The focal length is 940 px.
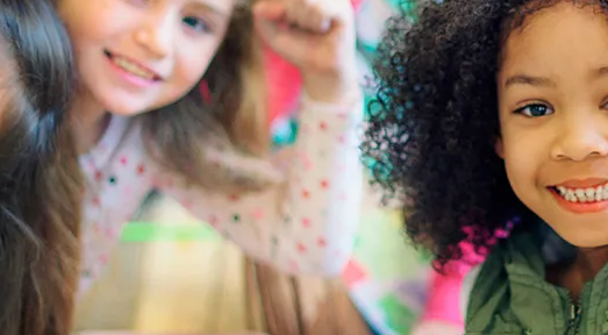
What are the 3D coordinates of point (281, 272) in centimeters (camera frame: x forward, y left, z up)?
(111, 3, -12)

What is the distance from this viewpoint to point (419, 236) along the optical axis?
0.96 metres

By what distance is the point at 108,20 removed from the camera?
3.20 feet

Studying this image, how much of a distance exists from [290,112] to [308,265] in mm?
182

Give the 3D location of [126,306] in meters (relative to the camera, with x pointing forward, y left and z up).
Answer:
(1.16, 0.21, -0.17)

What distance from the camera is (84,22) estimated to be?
98 cm

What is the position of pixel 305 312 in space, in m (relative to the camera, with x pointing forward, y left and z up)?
(1.12, 0.00, -0.17)

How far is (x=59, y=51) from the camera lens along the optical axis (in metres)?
0.94

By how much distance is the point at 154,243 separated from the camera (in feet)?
3.79

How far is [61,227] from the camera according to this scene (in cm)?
101

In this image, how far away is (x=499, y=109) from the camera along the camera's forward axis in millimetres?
848

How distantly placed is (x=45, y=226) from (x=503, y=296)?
47cm

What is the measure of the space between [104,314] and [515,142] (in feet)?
1.92

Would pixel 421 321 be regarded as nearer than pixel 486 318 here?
No

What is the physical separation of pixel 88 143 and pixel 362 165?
12.1 inches

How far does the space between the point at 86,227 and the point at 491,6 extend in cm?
54

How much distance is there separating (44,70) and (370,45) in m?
0.36

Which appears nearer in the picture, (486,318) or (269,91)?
(486,318)

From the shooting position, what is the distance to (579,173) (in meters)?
0.77

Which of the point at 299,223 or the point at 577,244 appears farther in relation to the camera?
the point at 299,223

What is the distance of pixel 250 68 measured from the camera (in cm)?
110
